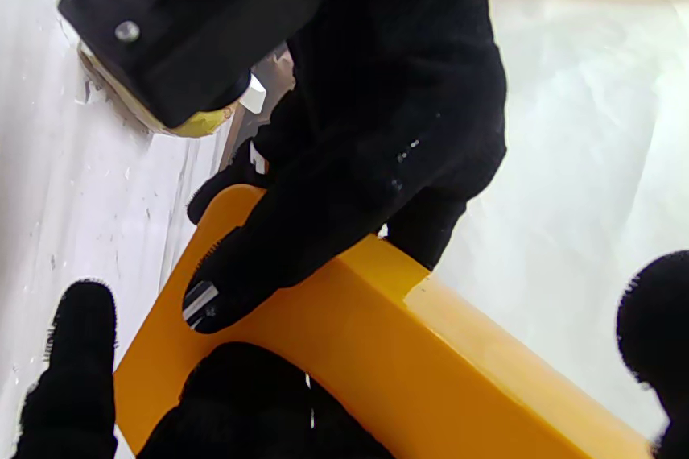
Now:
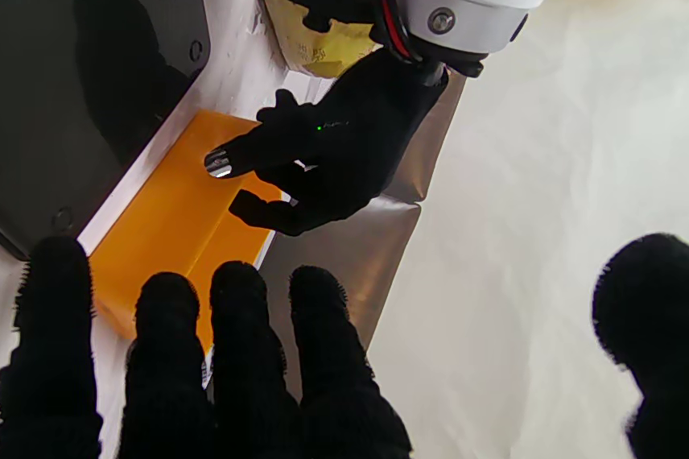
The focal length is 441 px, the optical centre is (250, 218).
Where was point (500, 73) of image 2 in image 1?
hidden
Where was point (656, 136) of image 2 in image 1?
[531, 143]
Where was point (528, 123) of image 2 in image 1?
hidden
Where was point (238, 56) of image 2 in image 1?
[70, 134]
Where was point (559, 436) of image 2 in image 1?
out of view
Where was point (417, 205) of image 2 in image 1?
hidden
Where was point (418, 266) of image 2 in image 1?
hidden
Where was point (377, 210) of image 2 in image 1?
hidden
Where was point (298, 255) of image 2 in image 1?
hidden
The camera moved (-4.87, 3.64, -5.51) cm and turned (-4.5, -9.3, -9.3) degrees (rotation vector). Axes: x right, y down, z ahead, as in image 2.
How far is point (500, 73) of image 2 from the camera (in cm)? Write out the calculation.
In image 1: hidden, so can't triangulate
Depth ≈ 75.6 cm
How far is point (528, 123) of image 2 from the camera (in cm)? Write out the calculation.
In image 1: hidden, so can't triangulate
Depth ≈ 70.0 cm
